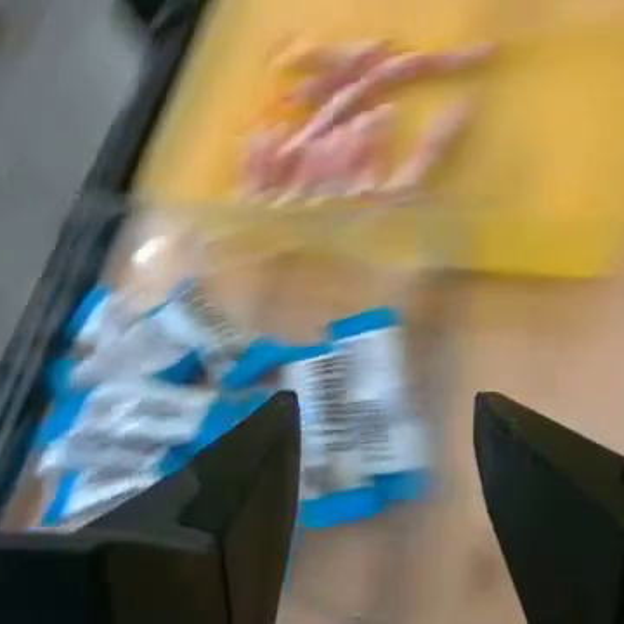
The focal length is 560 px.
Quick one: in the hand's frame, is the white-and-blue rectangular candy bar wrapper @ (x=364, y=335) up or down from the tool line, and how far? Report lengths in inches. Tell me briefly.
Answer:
Go 2 in down.
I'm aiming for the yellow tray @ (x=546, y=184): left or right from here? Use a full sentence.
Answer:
Aligning the TCP with the yellow tray @ (x=546, y=184) requires a shift to the right.
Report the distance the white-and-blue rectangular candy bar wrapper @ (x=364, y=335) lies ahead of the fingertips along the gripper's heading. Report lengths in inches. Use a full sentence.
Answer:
The gripper's remaining advance to be level with the white-and-blue rectangular candy bar wrapper @ (x=364, y=335) is 7 in.
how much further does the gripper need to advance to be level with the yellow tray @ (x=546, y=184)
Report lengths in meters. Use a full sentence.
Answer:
The approach depth from the fingertips to the yellow tray @ (x=546, y=184) is about 0.21 m.
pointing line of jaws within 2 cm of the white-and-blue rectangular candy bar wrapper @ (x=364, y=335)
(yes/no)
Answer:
No
